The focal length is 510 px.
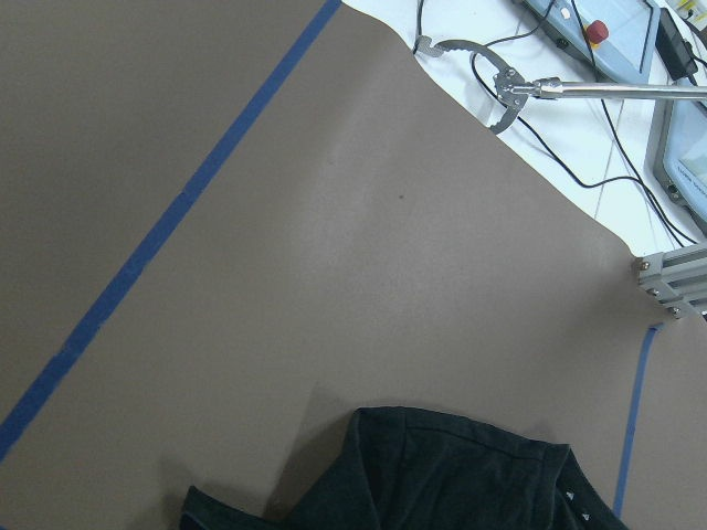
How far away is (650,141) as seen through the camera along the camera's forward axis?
0.780 meters

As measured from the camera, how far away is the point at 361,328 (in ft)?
1.108

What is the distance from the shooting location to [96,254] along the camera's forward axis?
0.273 meters

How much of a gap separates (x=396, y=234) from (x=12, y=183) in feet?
0.763

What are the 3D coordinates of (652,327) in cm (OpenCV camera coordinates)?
(28.2, 5.6, 48.4)

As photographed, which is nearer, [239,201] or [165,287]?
[165,287]

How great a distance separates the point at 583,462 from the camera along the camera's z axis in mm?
394

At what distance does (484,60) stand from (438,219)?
1.127 ft

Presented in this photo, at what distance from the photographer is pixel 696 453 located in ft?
1.533

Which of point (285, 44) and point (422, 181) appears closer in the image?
point (285, 44)

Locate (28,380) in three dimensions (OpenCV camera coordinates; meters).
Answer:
(-0.155, 0.054, 0.244)

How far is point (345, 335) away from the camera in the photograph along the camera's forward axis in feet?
1.086

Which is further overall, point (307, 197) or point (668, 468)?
point (668, 468)

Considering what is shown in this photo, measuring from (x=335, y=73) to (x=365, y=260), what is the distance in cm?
14.4

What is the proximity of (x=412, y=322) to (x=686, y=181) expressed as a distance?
2.002 feet

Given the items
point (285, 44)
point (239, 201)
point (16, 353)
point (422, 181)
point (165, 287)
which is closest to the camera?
point (16, 353)

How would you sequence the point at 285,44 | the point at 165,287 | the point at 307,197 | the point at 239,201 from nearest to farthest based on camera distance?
1. the point at 165,287
2. the point at 239,201
3. the point at 307,197
4. the point at 285,44

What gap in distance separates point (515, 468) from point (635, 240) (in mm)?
464

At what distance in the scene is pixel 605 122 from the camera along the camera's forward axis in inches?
29.01

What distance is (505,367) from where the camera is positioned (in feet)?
1.268

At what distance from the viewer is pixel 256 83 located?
0.347 m

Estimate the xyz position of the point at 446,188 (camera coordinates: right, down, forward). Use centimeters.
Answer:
(7.3, -6.3, 40.6)

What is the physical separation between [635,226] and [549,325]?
37.7 cm
